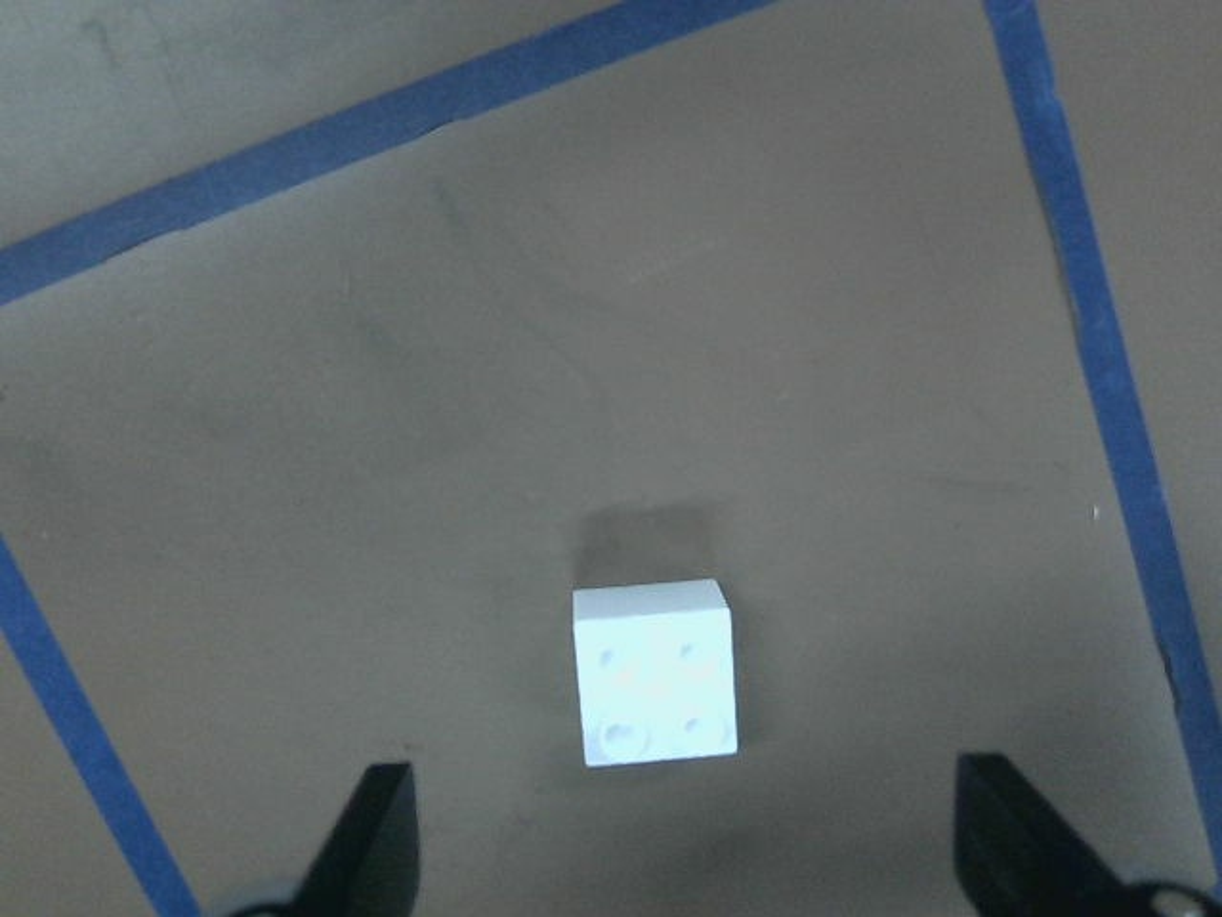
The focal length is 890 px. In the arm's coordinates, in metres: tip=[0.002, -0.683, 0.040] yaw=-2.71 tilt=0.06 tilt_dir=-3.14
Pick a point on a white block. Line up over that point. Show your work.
White block: pixel (655, 648)
Going straight down, the gripper lands at: (667, 730)
Gap right in the image ~ -0.003 m
Gap up in the image ~ 0.018 m
Image right, in the arm's axes = (cos(yaw), sin(yaw)) = (cos(-2.71), sin(-2.71)) = (-0.908, -0.418)
Image up, in the arm's axes = (-sin(yaw), cos(yaw)) = (0.418, -0.908)
Move = gap right * image right + gap up * image up = -0.003 * (-0.908, -0.418) + 0.018 * (0.418, -0.908) = (0.010, -0.015) m
New position = tip + move = (0.002, -0.683) + (0.010, -0.015) = (0.012, -0.698) m
Length of the move = sqrt(0.010**2 + (-0.015)**2) = 0.018 m
Lined up before moving (within 0.02 m)? 0.018 < 0.02, so yes
